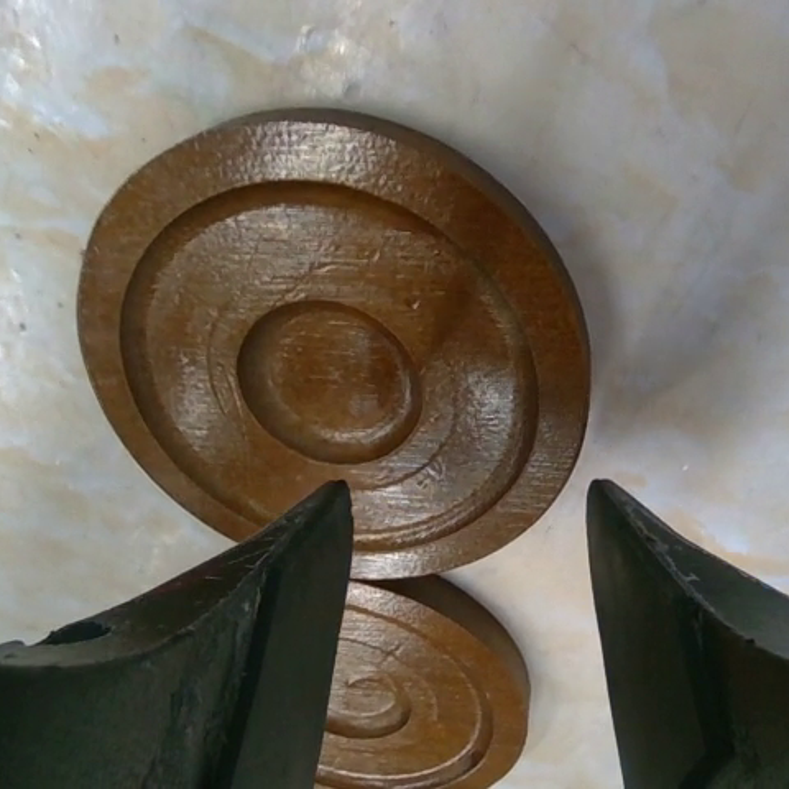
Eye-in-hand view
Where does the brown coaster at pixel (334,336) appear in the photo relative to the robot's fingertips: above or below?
Above.
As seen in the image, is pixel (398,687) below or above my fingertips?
Below.
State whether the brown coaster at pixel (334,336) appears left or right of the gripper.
Left.
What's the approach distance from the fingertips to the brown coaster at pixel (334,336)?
2.7 centimeters.
